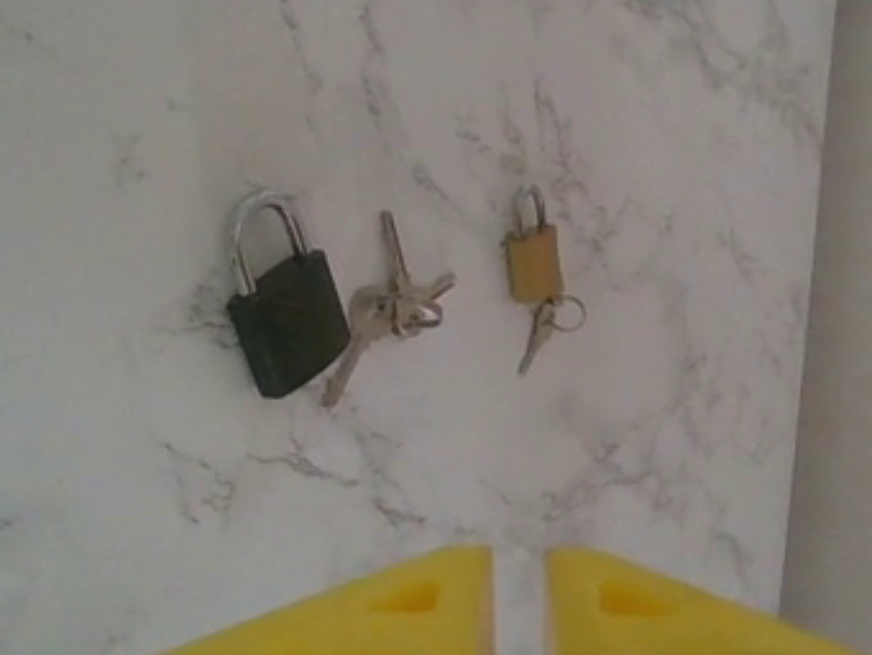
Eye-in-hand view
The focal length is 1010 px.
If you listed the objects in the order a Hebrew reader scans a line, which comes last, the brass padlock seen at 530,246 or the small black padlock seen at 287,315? the small black padlock
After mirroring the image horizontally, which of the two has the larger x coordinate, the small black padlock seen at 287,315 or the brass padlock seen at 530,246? the small black padlock
